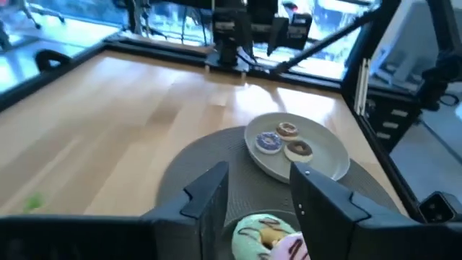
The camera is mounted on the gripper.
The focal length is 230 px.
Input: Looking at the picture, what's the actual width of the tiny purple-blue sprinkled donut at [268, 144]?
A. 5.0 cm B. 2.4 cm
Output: A.
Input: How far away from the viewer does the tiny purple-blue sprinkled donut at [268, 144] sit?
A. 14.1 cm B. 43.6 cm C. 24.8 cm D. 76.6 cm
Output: B.
